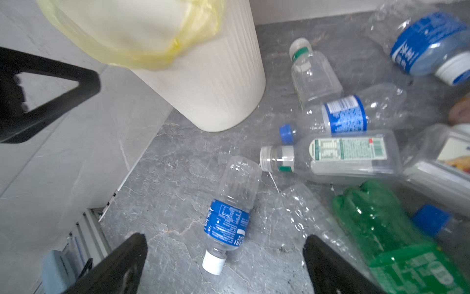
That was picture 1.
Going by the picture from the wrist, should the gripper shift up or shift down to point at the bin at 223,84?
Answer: Up
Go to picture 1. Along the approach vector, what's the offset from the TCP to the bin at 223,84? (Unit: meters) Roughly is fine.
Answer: 0.24 metres
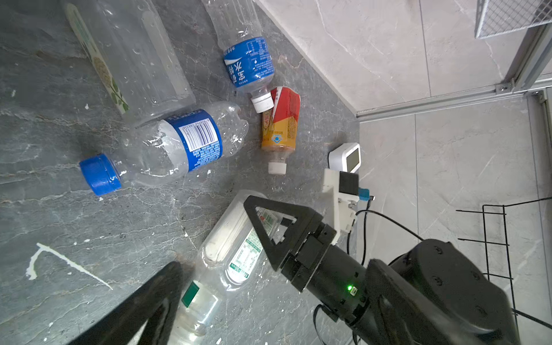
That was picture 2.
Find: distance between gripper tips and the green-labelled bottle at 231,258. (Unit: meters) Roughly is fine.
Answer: 0.16 metres
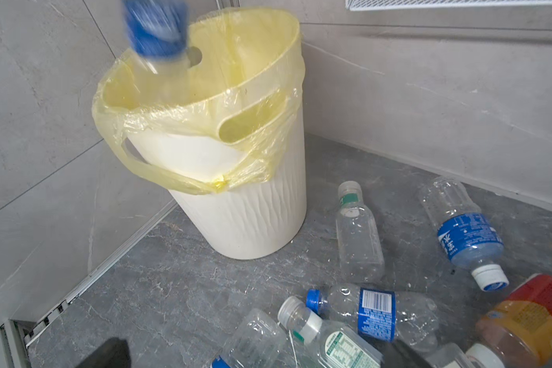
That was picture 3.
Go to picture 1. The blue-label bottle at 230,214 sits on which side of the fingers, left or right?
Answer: Right
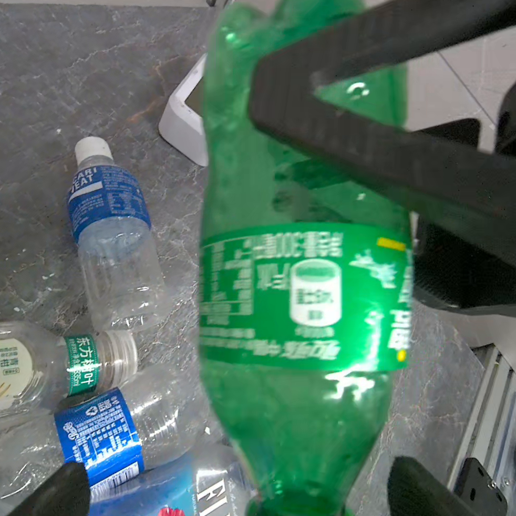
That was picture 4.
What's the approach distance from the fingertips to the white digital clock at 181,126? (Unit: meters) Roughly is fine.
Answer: 0.36 metres
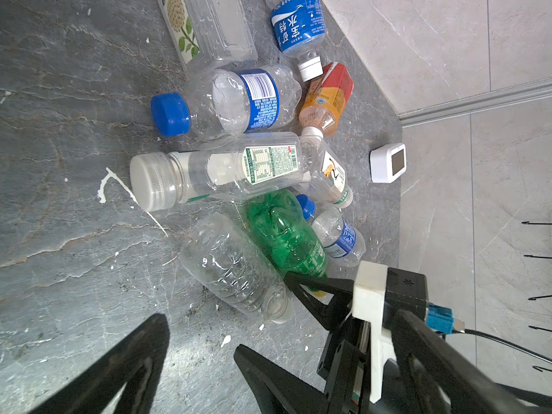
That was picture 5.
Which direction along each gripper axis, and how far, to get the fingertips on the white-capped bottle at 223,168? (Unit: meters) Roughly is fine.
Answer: Left by 0.05 metres, up by 0.02 metres, forward by 0.12 metres
